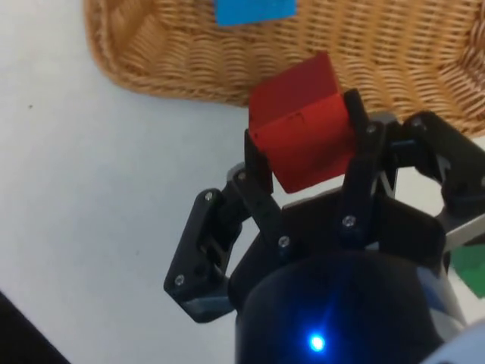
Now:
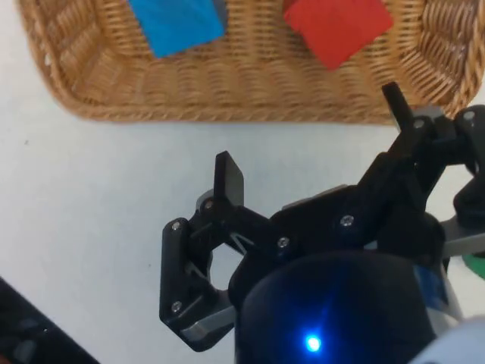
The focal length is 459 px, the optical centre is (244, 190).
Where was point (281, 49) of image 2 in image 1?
[330, 43]
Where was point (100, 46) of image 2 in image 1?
[145, 11]
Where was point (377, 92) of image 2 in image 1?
[419, 99]
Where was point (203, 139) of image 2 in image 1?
[225, 124]
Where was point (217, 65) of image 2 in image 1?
[264, 49]
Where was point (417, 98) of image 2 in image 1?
[456, 110]
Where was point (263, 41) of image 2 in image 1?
[314, 31]
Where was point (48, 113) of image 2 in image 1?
[64, 74]
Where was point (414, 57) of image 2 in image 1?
[454, 70]
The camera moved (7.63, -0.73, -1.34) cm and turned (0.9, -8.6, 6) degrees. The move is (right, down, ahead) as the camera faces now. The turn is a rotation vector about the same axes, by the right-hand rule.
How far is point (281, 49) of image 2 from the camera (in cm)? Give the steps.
In image 1: (330, 43)
Lens distortion: small
Corrected for the turn = (330, 43) rotated by (-0.9, 8.6, -6) degrees = (387, 33)
Disparity in x = 387 - 281 = 106 px
Pixels from centre = 387 - 244 = 143 px
Depth = (focal length * move right - pixels from centre * move ahead) / disparity = (459 * 7.63 - 143 * (-1.34)) / 106 = (3502.17 - (-191.62)) / 106 = 3693.79 / 106 = 34.8 cm
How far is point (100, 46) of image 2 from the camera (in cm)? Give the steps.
In image 1: (145, 11)
Lens distortion: small
Corrected for the turn = (145, 11) rotated by (-0.9, 8.6, -6) degrees = (198, 31)
Disparity in x = 198 - 100 = 98 px
Pixels from centre = 198 - 244 = -46 px
Depth = (focal length * move right - pixels from centre * move ahead) / disparity = (459 * 7.63 - (-46) * (-1.34)) / 98 = (3502.17 - 61.64) / 98 = 3440.53 / 98 = 35.1 cm
